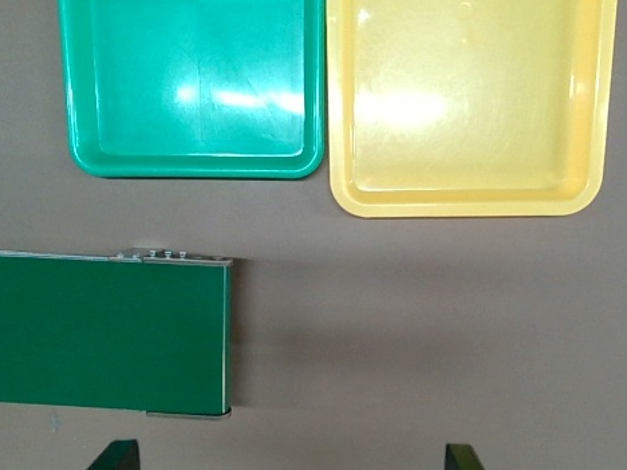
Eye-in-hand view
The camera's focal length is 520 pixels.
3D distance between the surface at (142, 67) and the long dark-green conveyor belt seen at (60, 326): 10.5 inches
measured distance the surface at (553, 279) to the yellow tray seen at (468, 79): 8.8 inches
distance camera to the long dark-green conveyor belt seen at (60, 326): 19.7 inches
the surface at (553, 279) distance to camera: 21.0 inches
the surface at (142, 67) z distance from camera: 21.1 inches
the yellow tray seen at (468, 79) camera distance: 20.3 inches
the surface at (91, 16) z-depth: 20.9 inches
